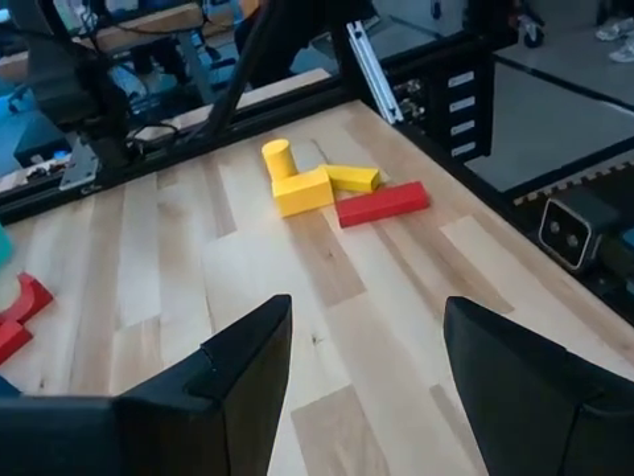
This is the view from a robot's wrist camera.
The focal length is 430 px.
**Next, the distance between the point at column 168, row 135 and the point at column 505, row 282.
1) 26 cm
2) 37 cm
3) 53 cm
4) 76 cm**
3

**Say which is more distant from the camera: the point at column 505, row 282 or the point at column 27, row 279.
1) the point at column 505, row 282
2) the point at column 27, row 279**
2

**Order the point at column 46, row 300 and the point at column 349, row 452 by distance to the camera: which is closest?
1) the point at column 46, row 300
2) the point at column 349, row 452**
2

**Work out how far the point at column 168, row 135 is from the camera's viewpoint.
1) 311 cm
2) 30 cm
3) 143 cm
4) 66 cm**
4

